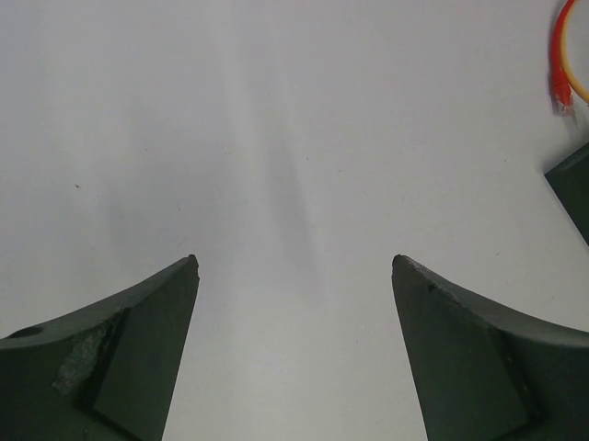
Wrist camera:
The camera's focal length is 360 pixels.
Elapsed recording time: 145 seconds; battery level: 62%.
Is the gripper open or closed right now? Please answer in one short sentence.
The gripper is open.

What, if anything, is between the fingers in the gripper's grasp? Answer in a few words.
Nothing at all

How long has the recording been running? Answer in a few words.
145 seconds

Estimate the camera's range to the spot @ (x=572, y=184). Give it in m.
Around 0.311 m.

Range to the spot at pixel (x=183, y=193), in m?
Around 0.271 m.

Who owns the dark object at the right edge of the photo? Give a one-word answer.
Unknown

